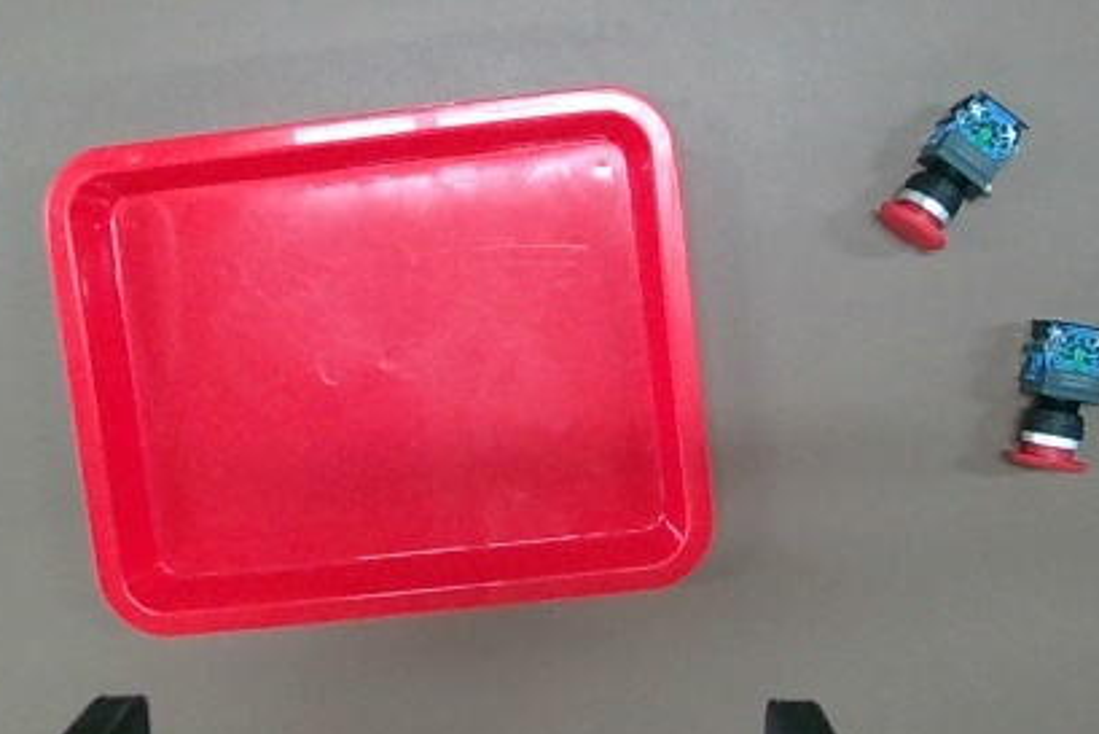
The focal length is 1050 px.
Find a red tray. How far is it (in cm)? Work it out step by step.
Pixel: (385, 350)
Endpoints: (72, 399), (695, 330)
Size in pixels = sqrt((695 - 72)**2 + (399 - 330)**2) = 627 px
True size ~ 33.1 cm
Depth = focal length * true size / size in pixels = 1050 * 33.1 / 627 = 55.4 cm
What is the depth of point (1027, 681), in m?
0.58
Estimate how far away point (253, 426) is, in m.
0.58
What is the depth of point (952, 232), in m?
0.56
